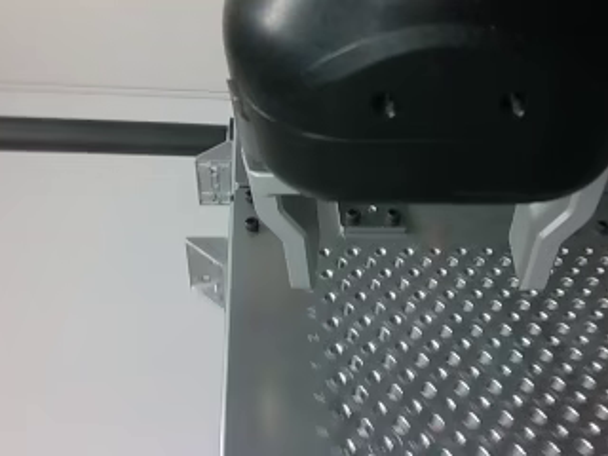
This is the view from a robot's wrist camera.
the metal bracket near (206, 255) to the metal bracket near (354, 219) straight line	4.2 inches.
